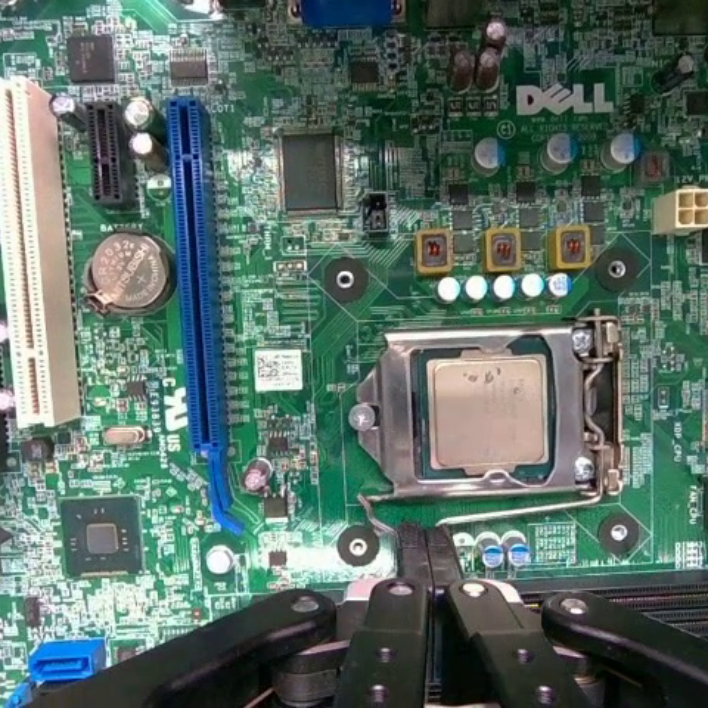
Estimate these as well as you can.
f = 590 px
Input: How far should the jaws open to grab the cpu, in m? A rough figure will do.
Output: 0.03 metres
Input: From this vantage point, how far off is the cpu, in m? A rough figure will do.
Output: 0.16 metres
